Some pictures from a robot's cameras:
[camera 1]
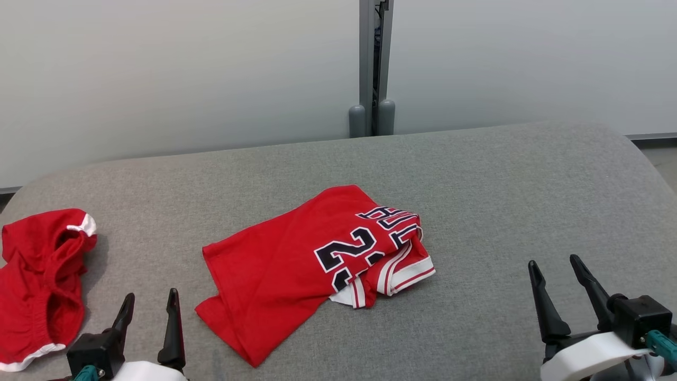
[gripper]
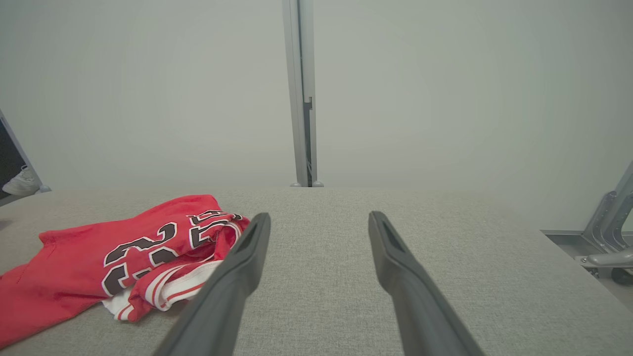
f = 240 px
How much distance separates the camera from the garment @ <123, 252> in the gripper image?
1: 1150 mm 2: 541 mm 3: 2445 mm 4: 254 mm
4

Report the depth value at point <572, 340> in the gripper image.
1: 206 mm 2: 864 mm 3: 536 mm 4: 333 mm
1

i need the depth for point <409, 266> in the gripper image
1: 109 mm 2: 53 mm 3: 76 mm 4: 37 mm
3

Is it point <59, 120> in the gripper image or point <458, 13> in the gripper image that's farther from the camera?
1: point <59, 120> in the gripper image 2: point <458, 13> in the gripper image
1

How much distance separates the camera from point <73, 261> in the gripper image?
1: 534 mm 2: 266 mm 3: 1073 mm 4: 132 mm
2

